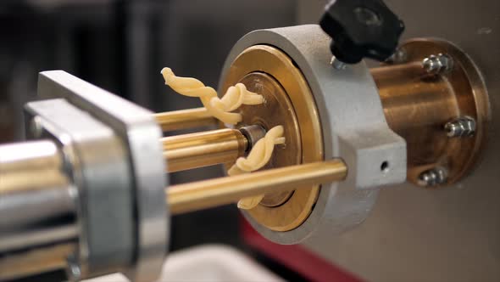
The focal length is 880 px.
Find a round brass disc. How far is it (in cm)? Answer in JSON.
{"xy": [288, 115], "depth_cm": 52.1}
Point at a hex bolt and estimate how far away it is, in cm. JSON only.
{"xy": [460, 127], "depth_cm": 58.2}
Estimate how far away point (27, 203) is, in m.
0.423
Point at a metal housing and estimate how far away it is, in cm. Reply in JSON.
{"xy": [340, 132], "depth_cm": 49.3}
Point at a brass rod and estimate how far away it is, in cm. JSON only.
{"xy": [252, 184], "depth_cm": 45.6}
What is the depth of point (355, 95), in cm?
50.5
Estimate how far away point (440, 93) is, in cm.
59.3
